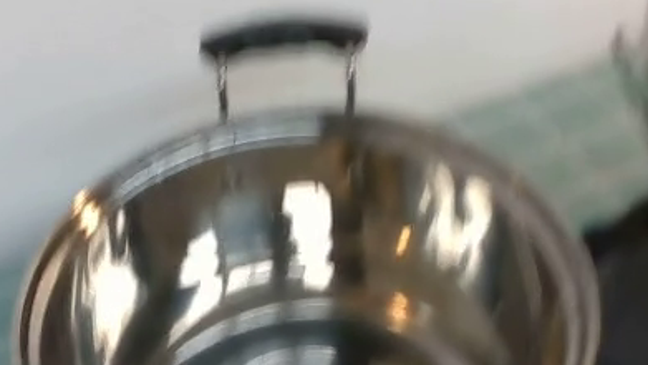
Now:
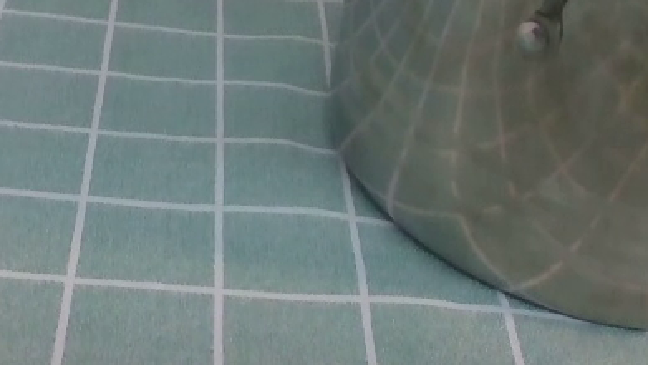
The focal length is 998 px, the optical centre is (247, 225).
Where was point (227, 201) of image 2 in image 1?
out of view
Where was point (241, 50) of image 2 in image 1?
out of view
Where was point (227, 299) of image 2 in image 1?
out of view
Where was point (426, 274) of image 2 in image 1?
out of view
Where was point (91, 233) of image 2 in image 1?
out of view
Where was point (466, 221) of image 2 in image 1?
out of view
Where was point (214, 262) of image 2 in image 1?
out of view
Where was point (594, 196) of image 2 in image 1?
out of view
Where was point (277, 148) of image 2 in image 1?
out of view
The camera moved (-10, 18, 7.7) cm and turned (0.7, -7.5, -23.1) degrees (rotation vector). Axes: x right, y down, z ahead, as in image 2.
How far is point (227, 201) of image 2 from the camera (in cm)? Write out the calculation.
Same point in image 1: out of view, so can't triangulate
Depth by eye ≈ 39.6 cm
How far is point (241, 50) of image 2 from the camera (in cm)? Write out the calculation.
Same point in image 1: out of view, so can't triangulate
Depth by eye ≈ 48.2 cm
